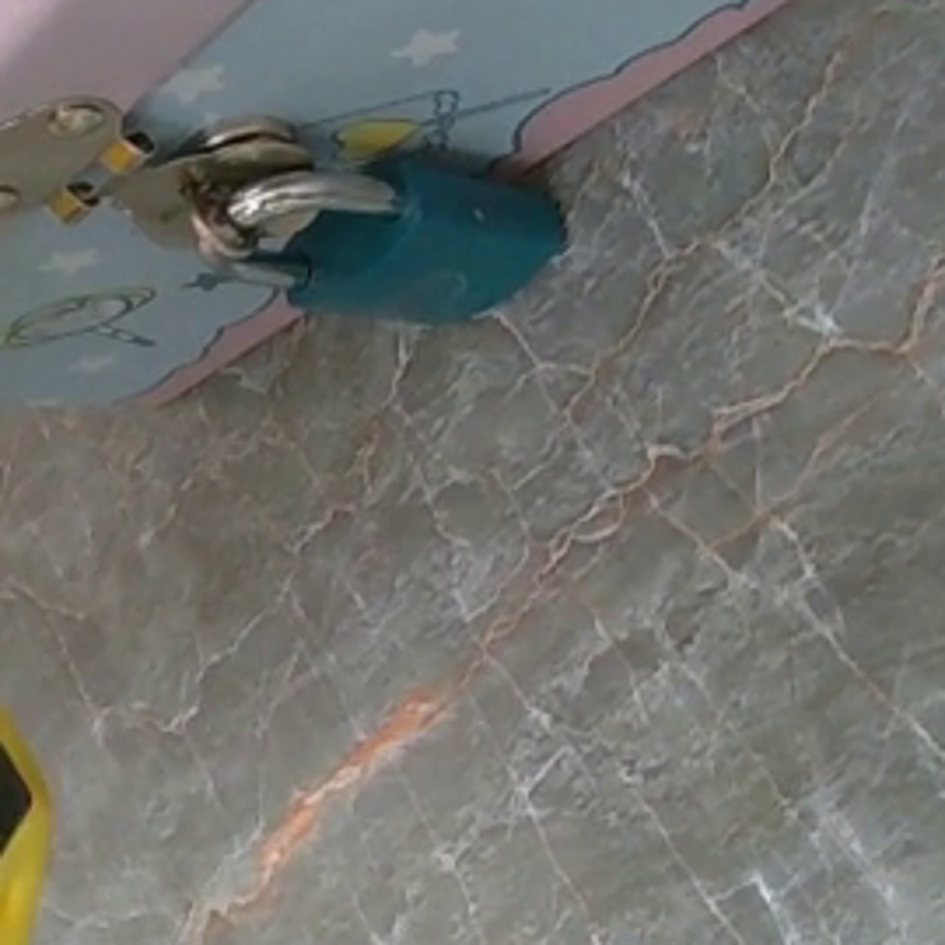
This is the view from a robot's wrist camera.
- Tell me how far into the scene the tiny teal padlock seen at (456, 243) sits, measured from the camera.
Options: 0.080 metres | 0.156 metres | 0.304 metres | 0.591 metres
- 0.156 metres
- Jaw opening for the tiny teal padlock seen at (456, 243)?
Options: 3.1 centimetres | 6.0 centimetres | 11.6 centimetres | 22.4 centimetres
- 3.1 centimetres
